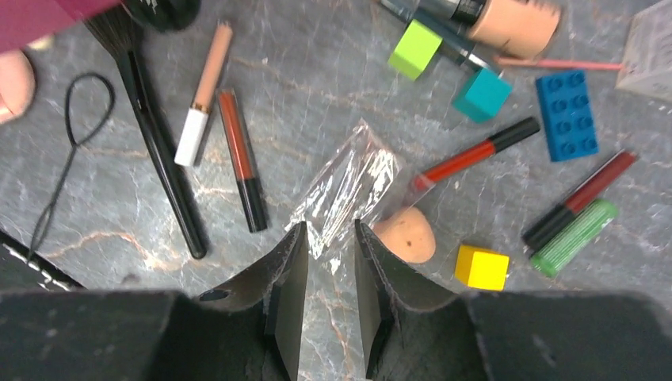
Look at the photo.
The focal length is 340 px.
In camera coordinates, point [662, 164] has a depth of 10.3in.
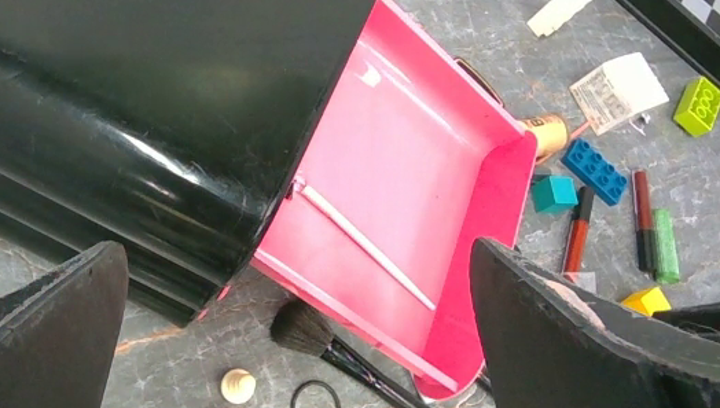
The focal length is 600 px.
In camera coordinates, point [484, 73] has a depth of 22.5in.
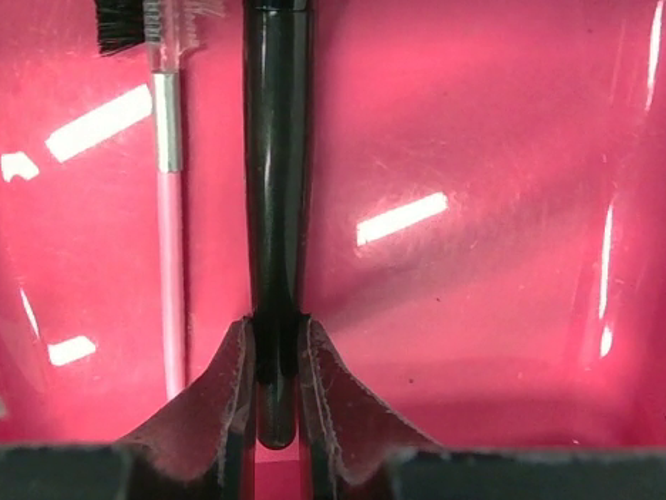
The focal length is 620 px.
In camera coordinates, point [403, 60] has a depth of 5.0in.
